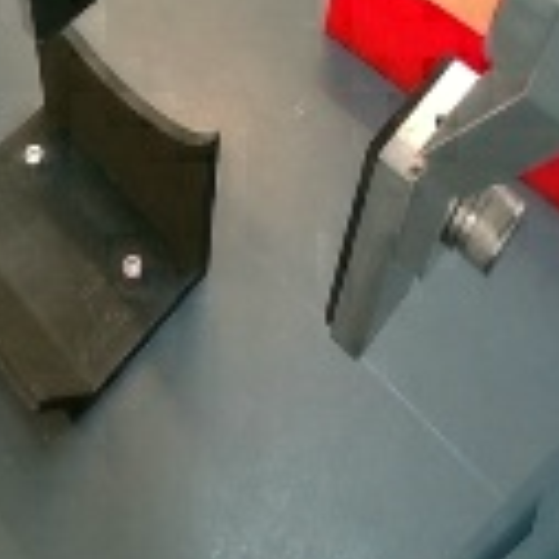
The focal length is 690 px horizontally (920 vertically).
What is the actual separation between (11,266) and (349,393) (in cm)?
16.8

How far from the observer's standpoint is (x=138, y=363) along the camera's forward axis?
1.037ft

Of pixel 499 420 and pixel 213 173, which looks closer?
pixel 213 173

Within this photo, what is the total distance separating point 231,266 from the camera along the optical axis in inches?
13.66

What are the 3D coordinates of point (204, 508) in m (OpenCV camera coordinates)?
(-0.032, 0.073, 0.292)

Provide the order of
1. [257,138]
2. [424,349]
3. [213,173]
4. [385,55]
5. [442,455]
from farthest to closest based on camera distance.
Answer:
[385,55] → [257,138] → [424,349] → [442,455] → [213,173]

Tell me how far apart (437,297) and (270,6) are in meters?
0.176

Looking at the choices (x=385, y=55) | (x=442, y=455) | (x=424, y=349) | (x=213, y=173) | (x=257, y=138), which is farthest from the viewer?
(x=385, y=55)

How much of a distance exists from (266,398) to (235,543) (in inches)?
2.09

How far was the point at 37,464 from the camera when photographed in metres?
0.288

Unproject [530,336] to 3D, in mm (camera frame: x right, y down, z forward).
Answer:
(119, 21, 356)

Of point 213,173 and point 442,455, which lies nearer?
point 213,173

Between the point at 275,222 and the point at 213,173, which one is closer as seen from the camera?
the point at 213,173

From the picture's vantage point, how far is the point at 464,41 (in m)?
0.376

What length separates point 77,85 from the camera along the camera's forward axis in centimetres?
32.8

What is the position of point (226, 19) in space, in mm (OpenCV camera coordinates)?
(-33, -121, 424)

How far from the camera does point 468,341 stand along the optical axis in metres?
0.349

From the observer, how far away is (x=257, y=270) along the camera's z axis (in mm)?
349

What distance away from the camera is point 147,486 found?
29.2 centimetres

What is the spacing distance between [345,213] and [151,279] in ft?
0.353

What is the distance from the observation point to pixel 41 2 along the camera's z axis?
0.524ft
